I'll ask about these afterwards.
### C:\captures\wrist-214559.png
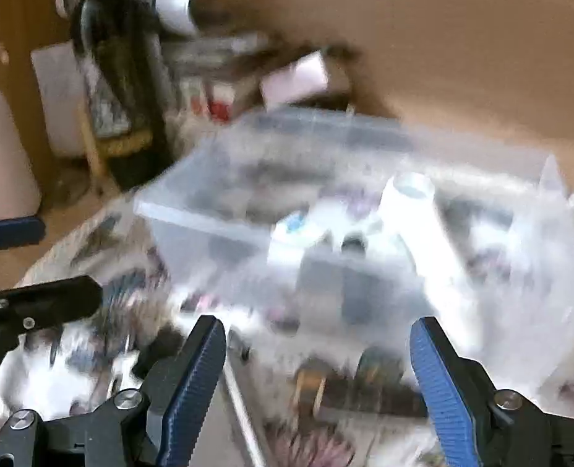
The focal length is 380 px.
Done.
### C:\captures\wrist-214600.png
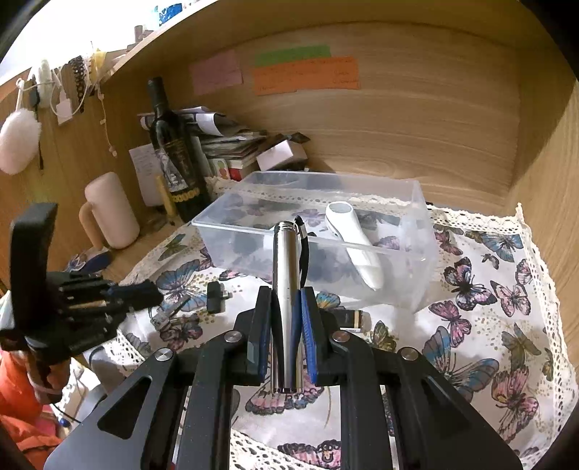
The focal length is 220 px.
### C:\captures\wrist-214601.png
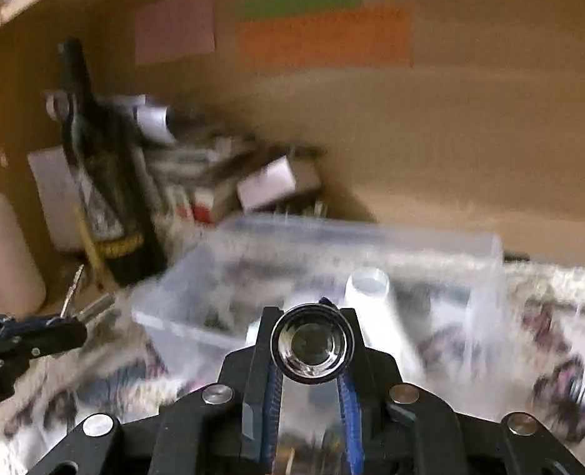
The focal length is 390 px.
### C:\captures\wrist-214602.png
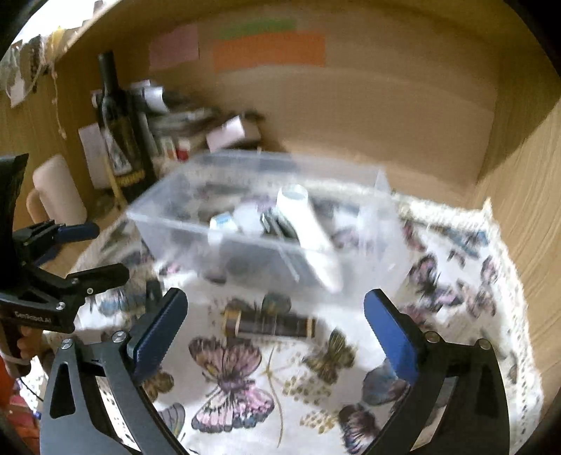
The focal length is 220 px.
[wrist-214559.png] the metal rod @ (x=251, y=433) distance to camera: 17 cm.
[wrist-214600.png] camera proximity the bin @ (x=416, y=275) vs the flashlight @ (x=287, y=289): The flashlight.
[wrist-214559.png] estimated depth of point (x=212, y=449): 17 cm.
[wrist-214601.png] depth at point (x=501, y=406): 23 cm.
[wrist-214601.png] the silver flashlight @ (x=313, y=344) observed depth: 9 cm.
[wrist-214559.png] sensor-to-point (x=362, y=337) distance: 21 cm.
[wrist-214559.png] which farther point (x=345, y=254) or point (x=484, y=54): Point (x=484, y=54).
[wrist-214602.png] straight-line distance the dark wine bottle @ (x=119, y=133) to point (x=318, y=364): 39 cm.
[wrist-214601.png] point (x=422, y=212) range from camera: 43 cm.
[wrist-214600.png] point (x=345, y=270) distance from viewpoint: 20 cm.
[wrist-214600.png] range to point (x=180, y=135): 33 cm.
